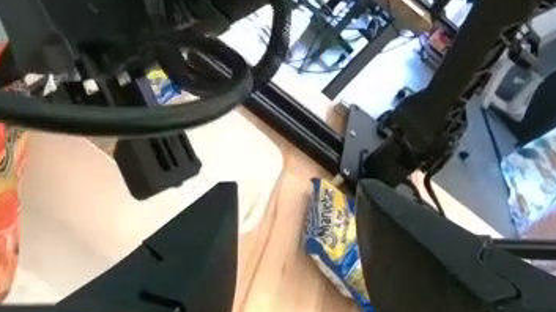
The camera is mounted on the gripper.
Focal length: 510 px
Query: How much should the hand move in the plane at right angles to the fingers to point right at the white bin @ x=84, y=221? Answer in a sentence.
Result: The horizontal and vertical correction to target the white bin @ x=84, y=221 is 13.6 cm to the left and 15.1 cm down.
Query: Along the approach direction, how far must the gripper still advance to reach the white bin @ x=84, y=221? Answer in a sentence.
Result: For the fingertips to be even with the white bin @ x=84, y=221, the arm must advance 23.7 cm.
